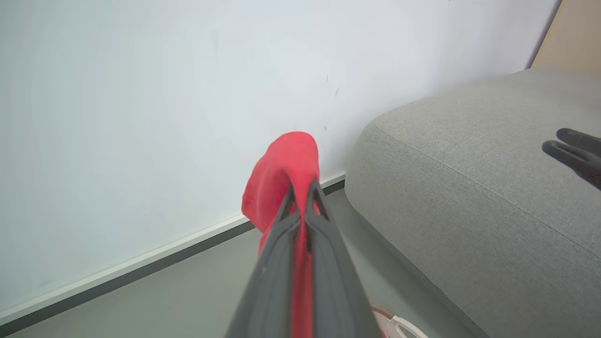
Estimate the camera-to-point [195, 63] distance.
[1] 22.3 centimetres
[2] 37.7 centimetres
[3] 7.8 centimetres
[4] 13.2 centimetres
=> [2] 37.7 centimetres
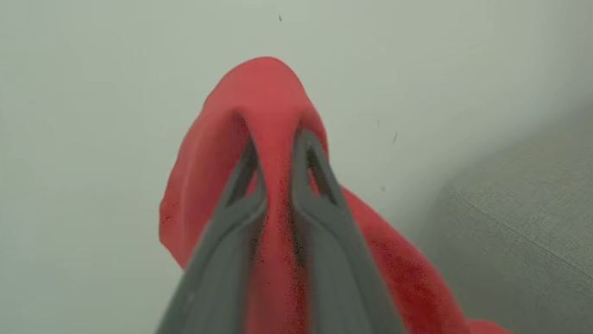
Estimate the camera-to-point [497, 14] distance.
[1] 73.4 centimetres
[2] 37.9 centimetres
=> [1] 73.4 centimetres
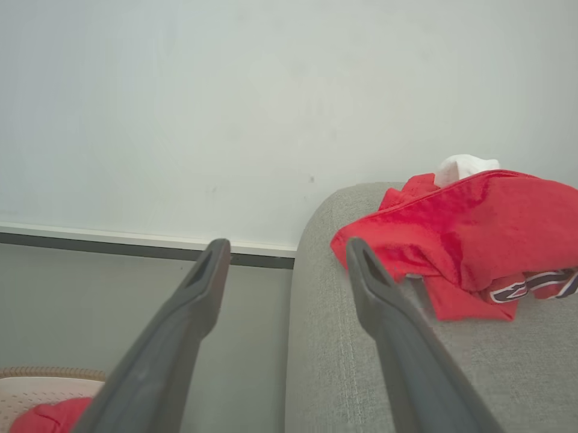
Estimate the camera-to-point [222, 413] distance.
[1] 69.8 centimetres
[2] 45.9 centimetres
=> [2] 45.9 centimetres
